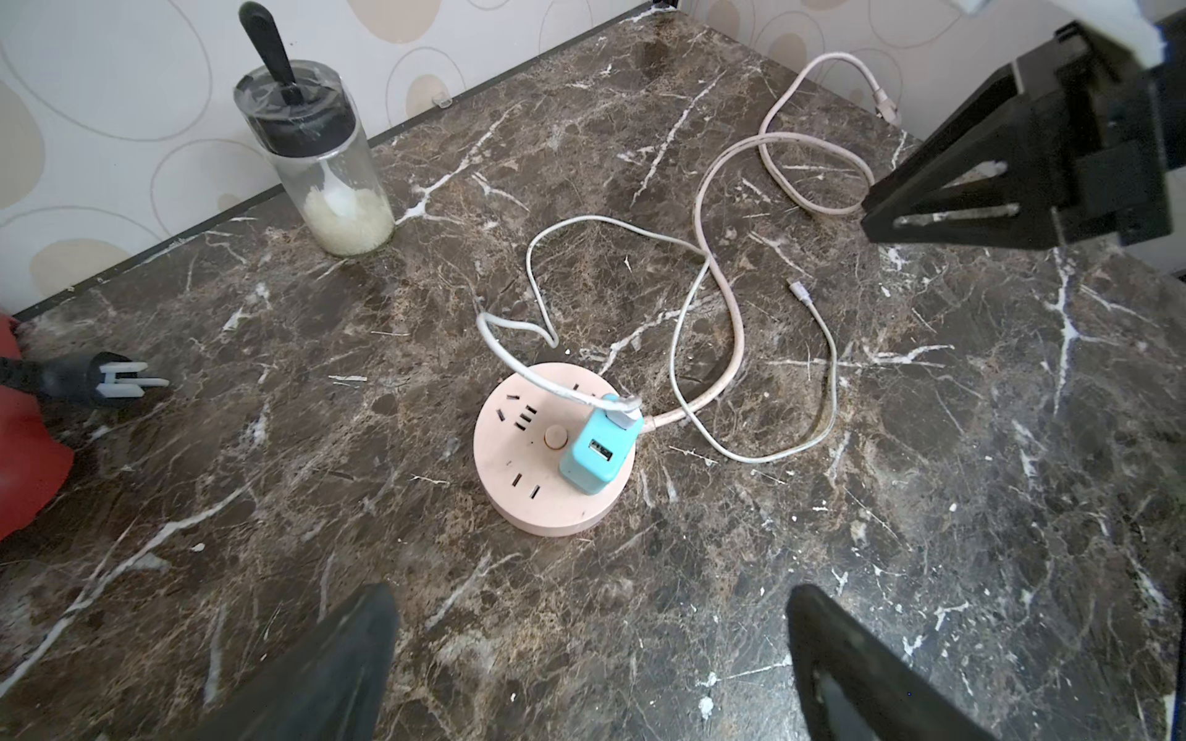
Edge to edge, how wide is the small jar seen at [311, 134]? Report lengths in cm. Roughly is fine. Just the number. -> 6
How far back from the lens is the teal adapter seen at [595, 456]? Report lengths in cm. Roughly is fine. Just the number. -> 20
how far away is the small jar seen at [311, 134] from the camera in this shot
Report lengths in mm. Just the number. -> 262
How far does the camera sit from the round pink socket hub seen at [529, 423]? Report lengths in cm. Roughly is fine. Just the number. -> 26
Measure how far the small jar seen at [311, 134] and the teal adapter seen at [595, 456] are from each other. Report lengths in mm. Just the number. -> 259
